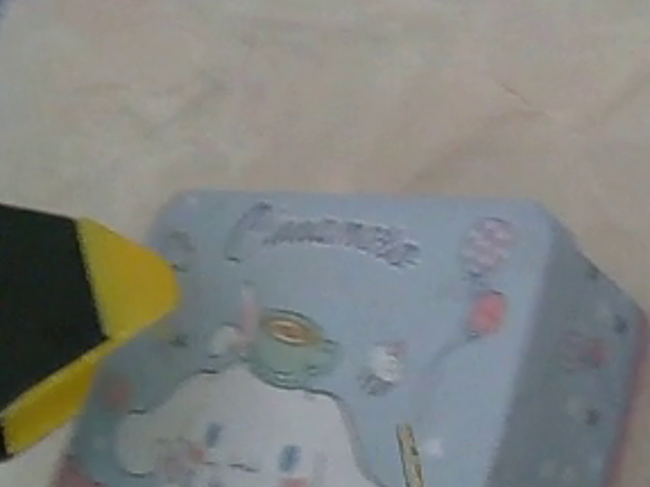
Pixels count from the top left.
(1) is the point at column 519, row 141 nearer to camera compared to the point at column 549, row 470
Return JSON.
Solution: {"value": false}
(2) So how far away from us is the point at column 544, row 365 in this picture, in m? Return JSON.
Solution: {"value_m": 0.226}
(3) depth of the point at column 12, row 422
(in m) Return JSON.
Solution: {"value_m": 0.330}
(4) the point at column 476, row 161 or the point at column 458, row 365 nearer to camera
Return JSON.
Solution: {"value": "point at column 458, row 365"}
(5) Depth estimate for the point at column 204, row 390, please. (in m) Return JSON.
Solution: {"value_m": 0.290}
(6) Find the real distance, not the image one, between the point at column 544, row 365 and the point at column 458, row 365. (in m) Return JSON.
Solution: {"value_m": 0.022}
